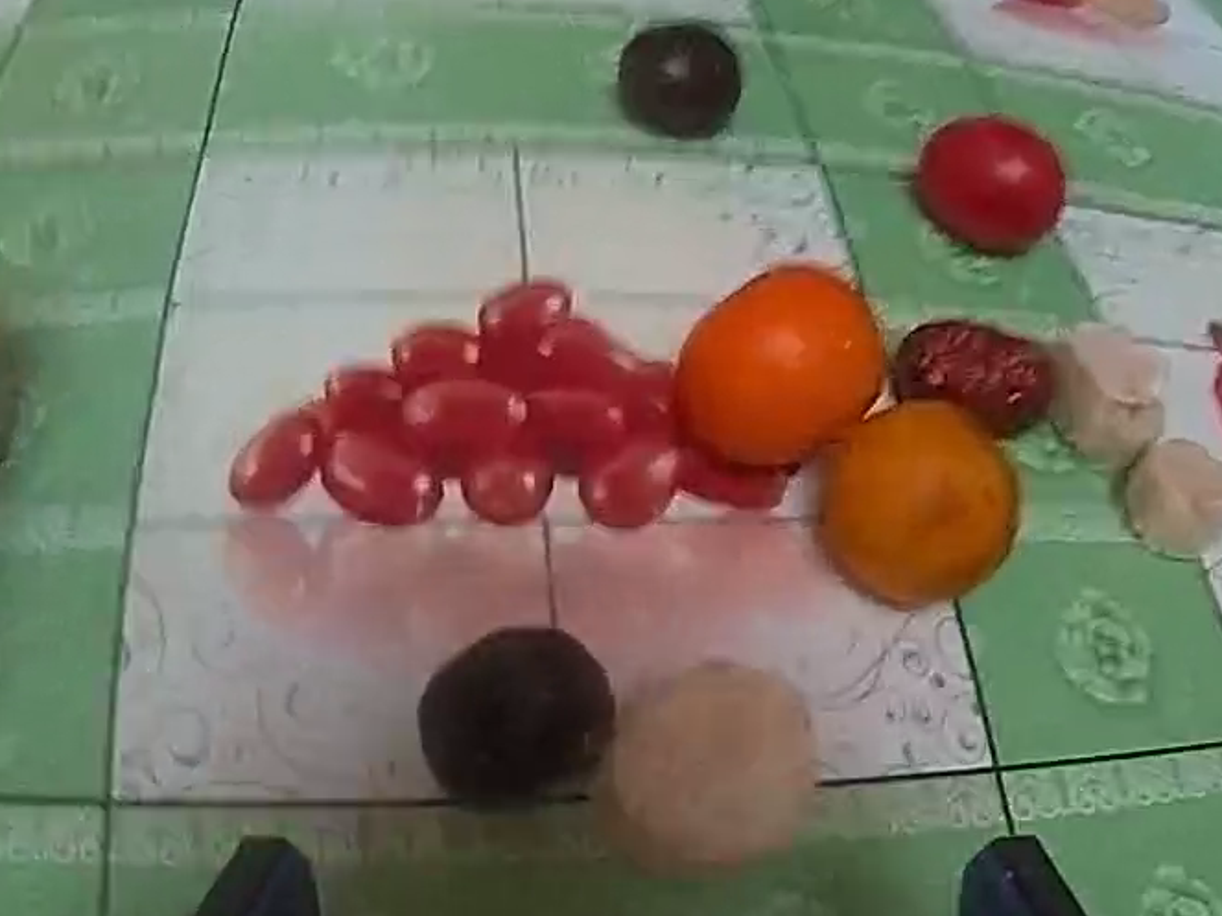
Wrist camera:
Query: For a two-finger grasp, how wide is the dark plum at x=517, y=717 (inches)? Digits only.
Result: 1.0
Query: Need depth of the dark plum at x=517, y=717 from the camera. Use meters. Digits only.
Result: 0.143
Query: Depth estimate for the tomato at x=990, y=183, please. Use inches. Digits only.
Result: 8.7
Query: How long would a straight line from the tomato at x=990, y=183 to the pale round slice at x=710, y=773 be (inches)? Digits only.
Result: 5.7
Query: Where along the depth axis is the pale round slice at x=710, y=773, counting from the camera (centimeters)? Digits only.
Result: 14.8
